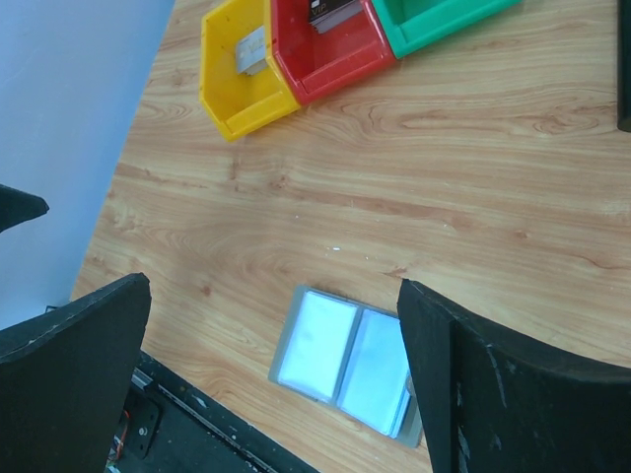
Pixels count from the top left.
Prompt: I need to line up with the yellow plastic bin located at (245, 115). How far sideways, in inches? A rough figure will do.
Response: 2 inches left

